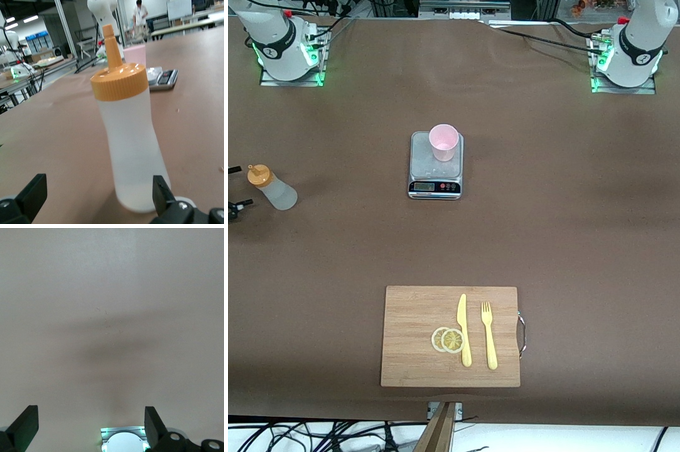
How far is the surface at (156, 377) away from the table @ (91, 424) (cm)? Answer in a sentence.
distance from the surface at (156, 377) to the table @ (91, 424) is roughly 31.2 cm
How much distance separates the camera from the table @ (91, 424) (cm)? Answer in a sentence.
The depth of the table @ (91, 424) is 69.1 cm.
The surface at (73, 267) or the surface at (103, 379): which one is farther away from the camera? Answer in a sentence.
Comparing how far the surface at (73, 267) and the surface at (103, 379) are from the camera, the farther is the surface at (103, 379).
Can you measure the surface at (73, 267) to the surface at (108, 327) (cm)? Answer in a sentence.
The surface at (73, 267) and the surface at (108, 327) sit about 20.1 cm from each other.
